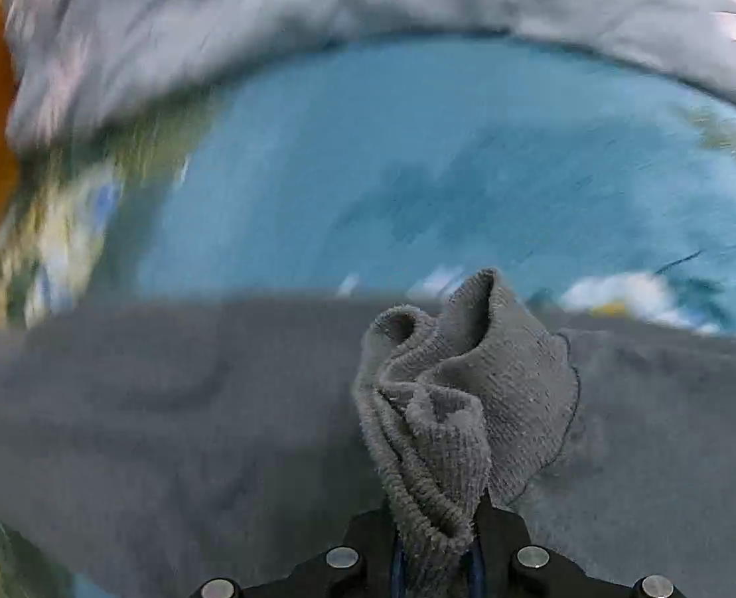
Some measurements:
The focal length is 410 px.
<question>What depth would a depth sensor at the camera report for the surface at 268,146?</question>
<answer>332 mm</answer>
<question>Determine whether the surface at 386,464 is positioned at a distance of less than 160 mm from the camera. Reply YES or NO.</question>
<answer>YES</answer>
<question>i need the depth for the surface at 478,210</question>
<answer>249 mm</answer>
